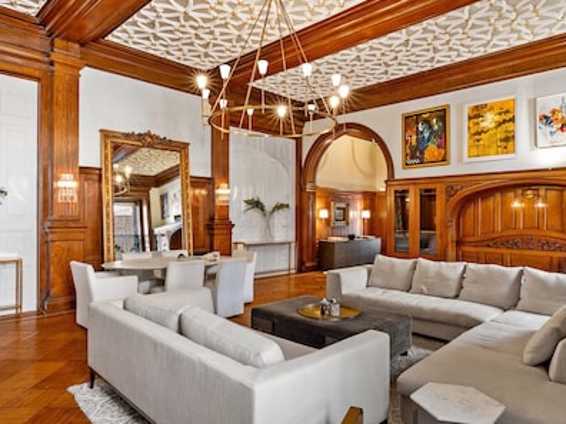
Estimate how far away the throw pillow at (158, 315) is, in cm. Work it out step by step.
Endpoints: (124, 299), (180, 319)
Actual size ≈ 36.4 cm
Apparent size = √((180 − 124)² + (319 − 299)²) = 59 px
Focal length ≈ 390 px
Distance = focal length × actual size / apparent size = 390 × 36.4 / 59 = 240.6 cm
